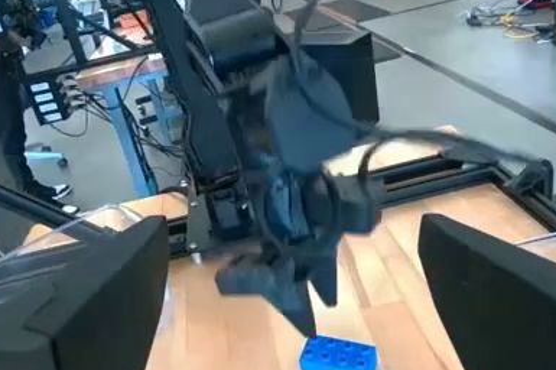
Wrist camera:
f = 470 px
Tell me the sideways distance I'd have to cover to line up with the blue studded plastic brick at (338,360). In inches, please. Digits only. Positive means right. 2.4
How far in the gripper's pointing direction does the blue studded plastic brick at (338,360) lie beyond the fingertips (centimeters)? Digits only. 23.4
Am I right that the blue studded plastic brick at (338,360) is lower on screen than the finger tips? yes
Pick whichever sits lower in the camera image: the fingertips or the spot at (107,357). the spot at (107,357)
